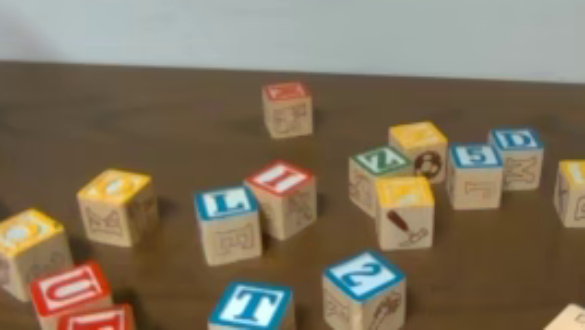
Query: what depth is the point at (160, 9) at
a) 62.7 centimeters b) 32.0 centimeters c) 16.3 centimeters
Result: a
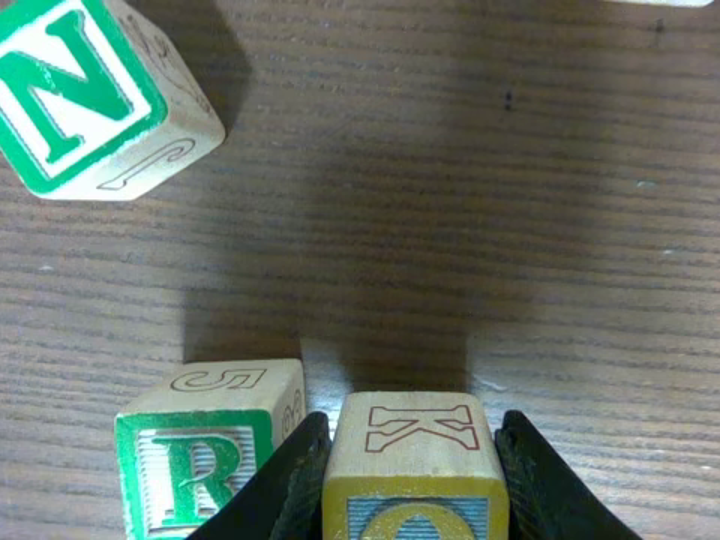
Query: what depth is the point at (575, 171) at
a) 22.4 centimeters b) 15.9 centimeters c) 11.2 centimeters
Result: c
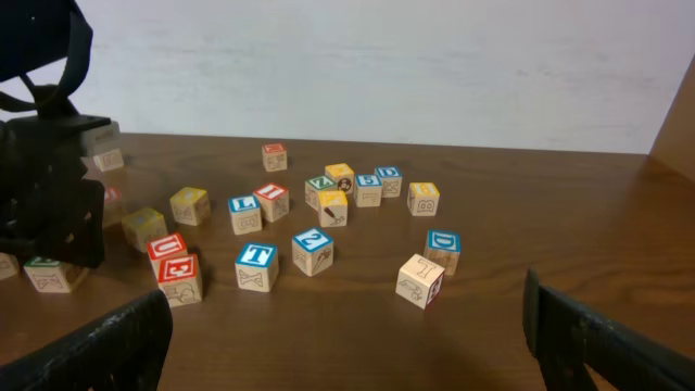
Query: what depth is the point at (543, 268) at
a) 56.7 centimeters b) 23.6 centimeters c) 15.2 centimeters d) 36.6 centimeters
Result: d
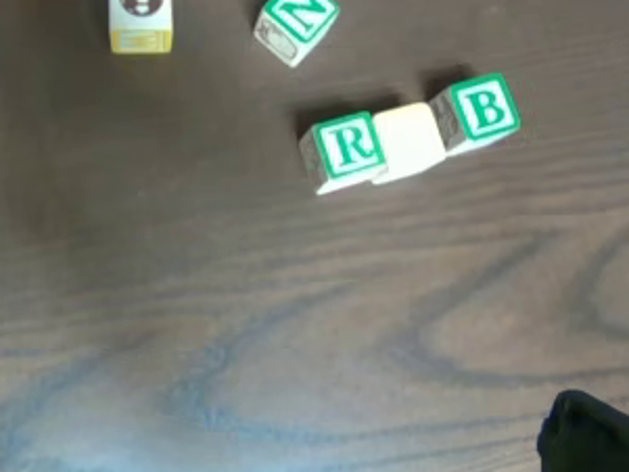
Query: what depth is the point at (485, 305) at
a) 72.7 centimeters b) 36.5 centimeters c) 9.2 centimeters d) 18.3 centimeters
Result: b
